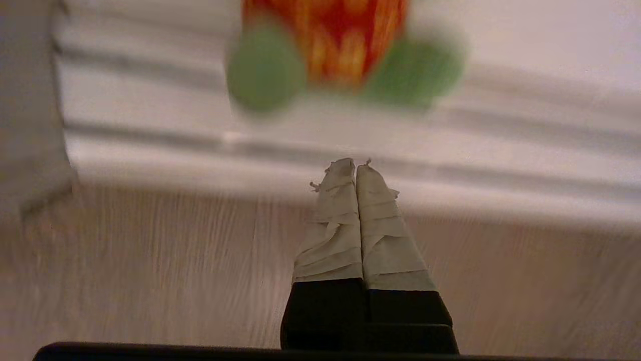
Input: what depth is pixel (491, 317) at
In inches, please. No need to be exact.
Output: 14
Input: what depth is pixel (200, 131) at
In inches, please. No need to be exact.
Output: 8
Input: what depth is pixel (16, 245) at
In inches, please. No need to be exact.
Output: 9
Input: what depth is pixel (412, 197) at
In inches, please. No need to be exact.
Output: 9
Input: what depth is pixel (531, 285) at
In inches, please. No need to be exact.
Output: 14
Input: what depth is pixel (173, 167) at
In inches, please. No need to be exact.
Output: 8
